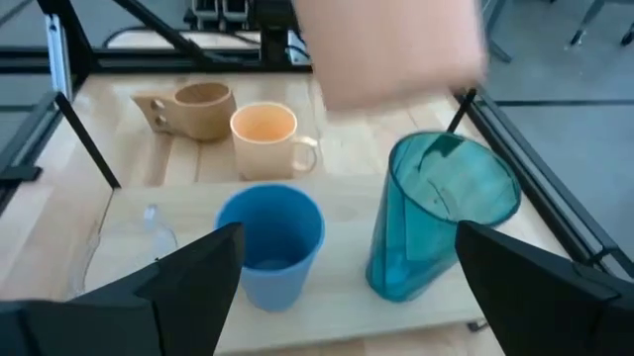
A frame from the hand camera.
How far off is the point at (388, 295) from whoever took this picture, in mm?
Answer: Roughly 309 mm from the viewpoint.
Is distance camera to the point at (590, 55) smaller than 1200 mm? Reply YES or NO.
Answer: NO
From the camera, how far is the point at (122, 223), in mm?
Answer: The point at (122, 223) sits about 351 mm away.
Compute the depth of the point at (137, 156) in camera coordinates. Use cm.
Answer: The point at (137, 156) sits about 47.8 cm away.
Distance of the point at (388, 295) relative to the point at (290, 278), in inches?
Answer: About 4.9 in apart.
